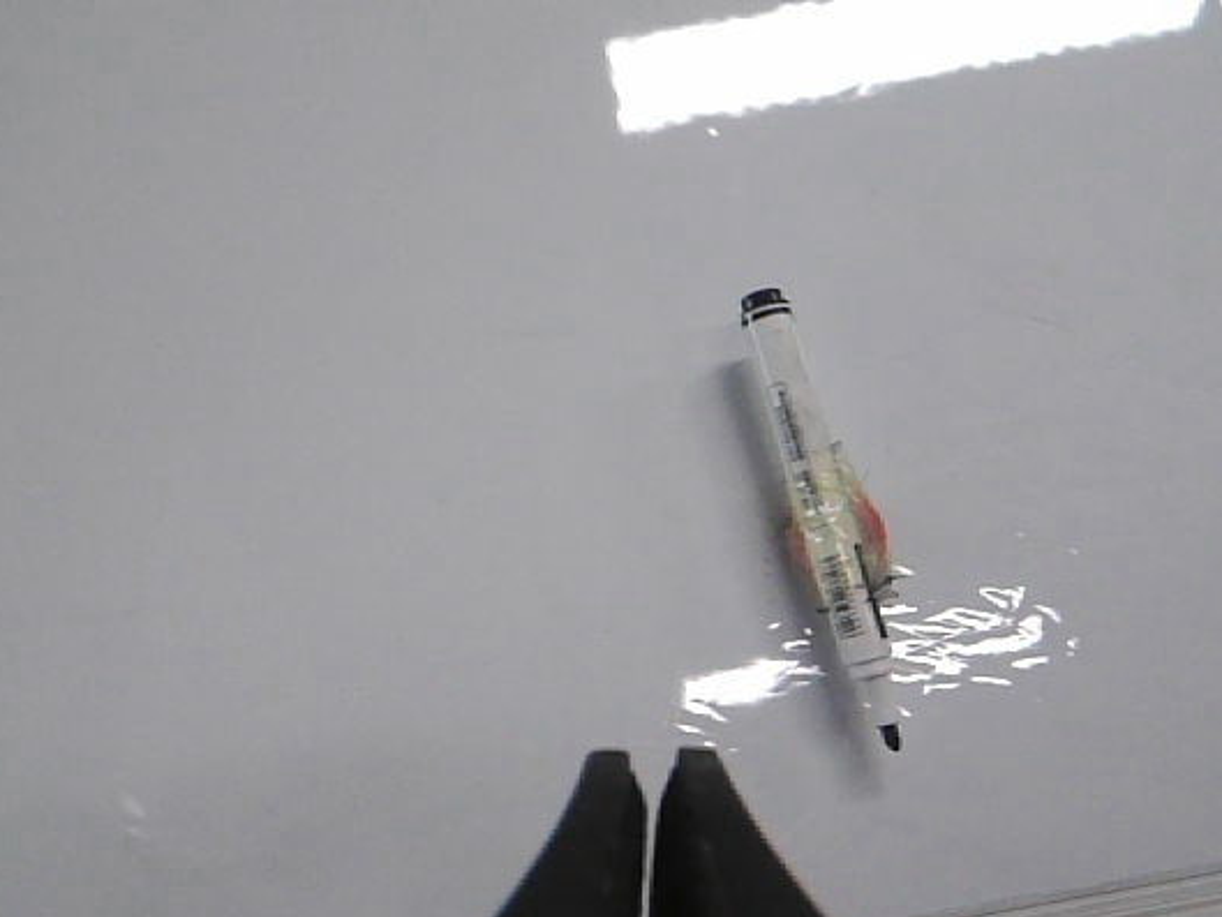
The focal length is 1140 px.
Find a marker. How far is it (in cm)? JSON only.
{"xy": [837, 530], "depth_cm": 32.3}
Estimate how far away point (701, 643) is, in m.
0.34
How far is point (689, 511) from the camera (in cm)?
34.6
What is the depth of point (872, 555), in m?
0.33
